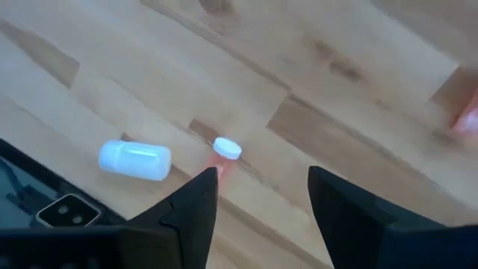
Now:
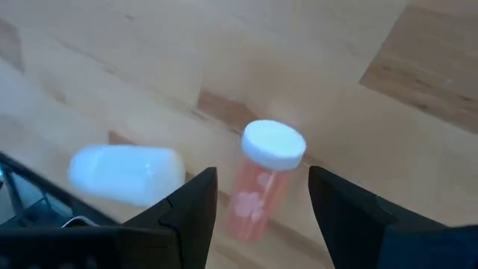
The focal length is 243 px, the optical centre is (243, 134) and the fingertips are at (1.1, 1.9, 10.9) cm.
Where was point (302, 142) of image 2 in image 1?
[240, 148]
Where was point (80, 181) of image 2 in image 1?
[107, 161]
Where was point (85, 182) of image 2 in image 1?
[111, 161]
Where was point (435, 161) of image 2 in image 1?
[293, 164]
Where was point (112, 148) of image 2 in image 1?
[130, 142]
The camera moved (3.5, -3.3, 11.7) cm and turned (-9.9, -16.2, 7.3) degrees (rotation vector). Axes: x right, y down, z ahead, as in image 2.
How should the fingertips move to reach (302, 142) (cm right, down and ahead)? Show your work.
Match in image 1: (240, 148)
Lens distortion: small
Corrected for the turn = (240, 148) rotated by (9.9, 16.2, -7.3) degrees = (310, 101)
Parallax in y = 101 - 142 = -41 px
Pixels from centre = 101 - 134 = -33 px
Depth = (focal length * move down - pixels from centre * move ahead) / parallax = (243 * (-3.3) - (-33) * 11.7) / (-41) = (-801.9 - (-386.1)) / (-41) = -415.8 / (-41) = 10.1 cm
Right of the camera = (x - centre x) * depth / focal length = (302 - 243) * 10.1 / 243 = 2.5 cm
Down from the camera = (y - centre y) * depth / focal length = (142 - 134) * 10.1 / 243 = 0.3 cm
Offset = (right, down, depth) - fingertips = (2.5, 0.3, 10.1) - (1.1, 1.9, 10.9) = (1.4, -1.6, -0.8) cm
Between the fingers? maybe
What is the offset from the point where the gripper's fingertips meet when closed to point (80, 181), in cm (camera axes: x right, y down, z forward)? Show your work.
Match in image 1: (107, 161)
Lens distortion: small
Corrected for the turn = (107, 161) rotated by (9.9, 16.2, -7.3) degrees = (189, 129)
Parallax in x = 189 - 80 = 109 px
Pixels from centre = 189 - 243 = -54 px
Depth = (focal length * move right - pixels from centre * move ahead) / parallax = (243 * 3.5 - (-54) * 11.7) / 109 = (850.5 - (-631.8)) / 109 = 1482.3 / 109 = 13.6 cm
Right of the camera = (x - centre x) * depth / focal length = (80 - 243) * 13.6 / 243 = -9.1 cm
Down from the camera = (y - centre y) * depth / focal length = (181 - 134) * 13.6 / 243 = 2.6 cm
Offset = (right, down, depth) - fingertips = (-9.1, 2.6, 13.6) - (1.1, 1.9, 10.9) = (-10.2, 0.7, 2.7) cm
Between the fingers? no
